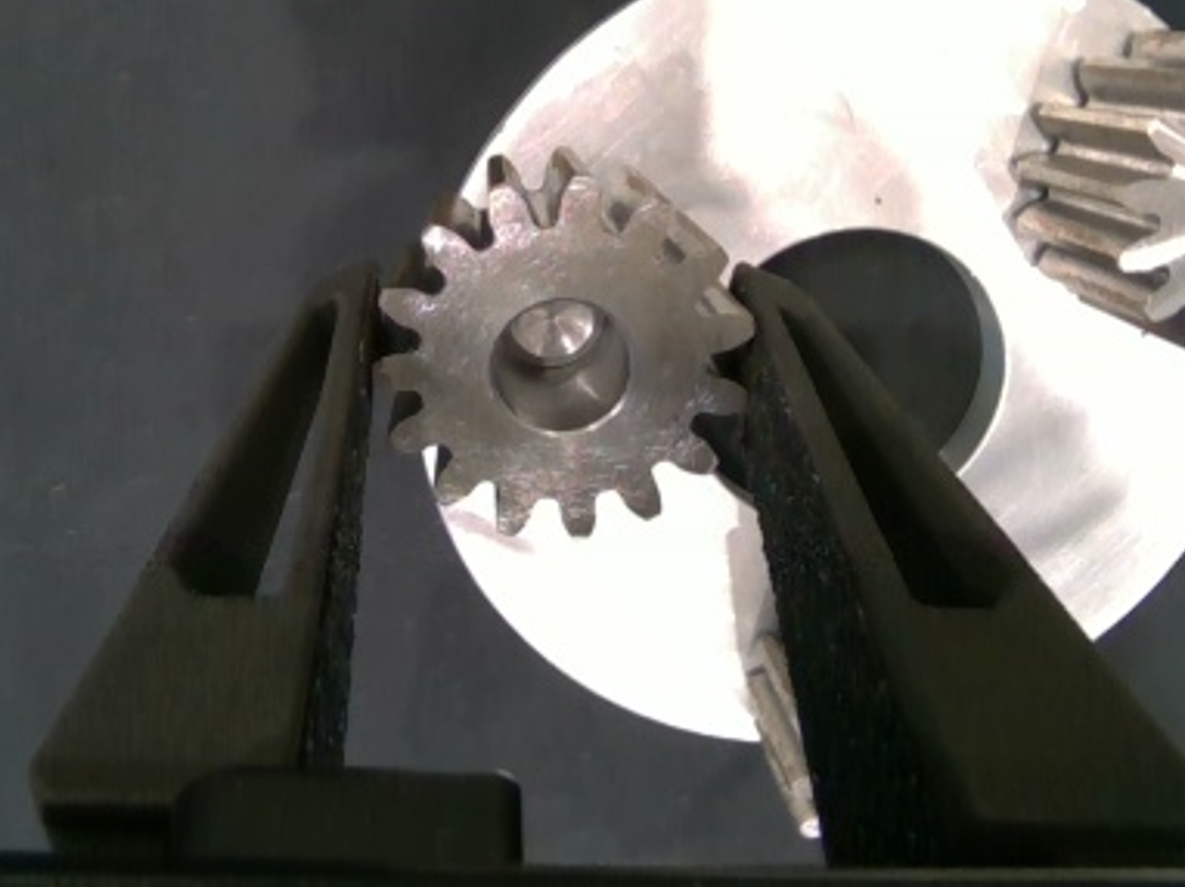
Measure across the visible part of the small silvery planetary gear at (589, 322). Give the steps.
True size ≈ 4.2 cm
Edges: (438, 497), (680, 219)
Size in the image = √((680 - 438)² + (497 - 219)²) = 369 px
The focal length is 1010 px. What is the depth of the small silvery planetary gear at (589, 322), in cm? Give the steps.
Depth = focal length × true size / size in the image = 1010 × 4.2 / 369 = 11.5 cm
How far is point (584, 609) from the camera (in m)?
0.17
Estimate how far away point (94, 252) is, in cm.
15.7
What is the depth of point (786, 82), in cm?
14.6
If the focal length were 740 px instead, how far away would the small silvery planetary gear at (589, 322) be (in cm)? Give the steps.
Depth = focal length × true size / size in the image = 740 × 4.2 / 369 = 8.4 cm
